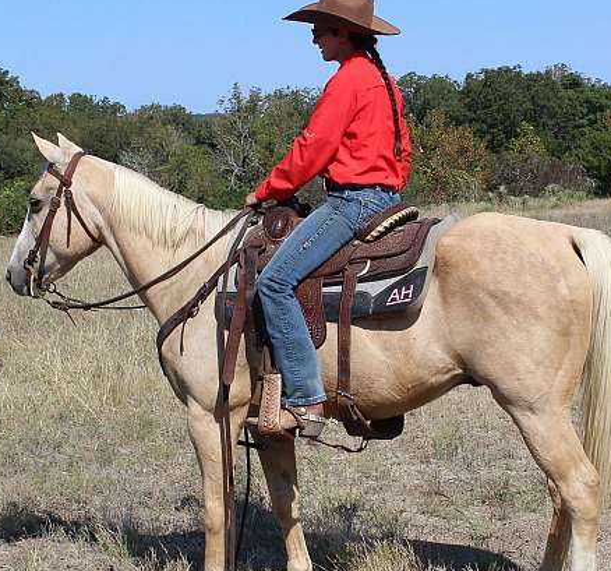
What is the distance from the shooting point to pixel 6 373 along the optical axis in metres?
9.63

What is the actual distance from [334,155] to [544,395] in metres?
1.47

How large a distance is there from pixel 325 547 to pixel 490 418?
2706 millimetres

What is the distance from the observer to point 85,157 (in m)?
5.42

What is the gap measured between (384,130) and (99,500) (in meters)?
3.48

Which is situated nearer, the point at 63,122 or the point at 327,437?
the point at 327,437

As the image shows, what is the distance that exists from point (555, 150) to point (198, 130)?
2065 cm

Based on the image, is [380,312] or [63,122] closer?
[380,312]

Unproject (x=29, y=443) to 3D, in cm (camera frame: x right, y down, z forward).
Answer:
(-212, 121, 788)

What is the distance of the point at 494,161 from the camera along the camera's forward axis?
149ft

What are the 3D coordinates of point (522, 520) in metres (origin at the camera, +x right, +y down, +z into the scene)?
(1.35, 1.46, 6.32)

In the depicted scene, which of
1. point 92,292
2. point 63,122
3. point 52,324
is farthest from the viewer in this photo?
point 63,122

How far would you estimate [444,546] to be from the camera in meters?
5.94

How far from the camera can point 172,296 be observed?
206 inches

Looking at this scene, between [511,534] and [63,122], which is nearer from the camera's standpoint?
[511,534]

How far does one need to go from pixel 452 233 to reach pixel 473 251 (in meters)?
0.16

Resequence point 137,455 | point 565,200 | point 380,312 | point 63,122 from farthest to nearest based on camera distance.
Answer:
point 63,122 > point 565,200 > point 137,455 > point 380,312

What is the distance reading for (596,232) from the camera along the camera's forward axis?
15.7 feet

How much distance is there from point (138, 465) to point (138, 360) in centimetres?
233

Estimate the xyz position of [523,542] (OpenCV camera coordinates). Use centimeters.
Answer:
(129, 152, 597)

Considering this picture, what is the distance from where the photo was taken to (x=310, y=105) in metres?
45.6

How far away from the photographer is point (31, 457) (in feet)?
25.1

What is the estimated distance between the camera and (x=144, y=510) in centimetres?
669
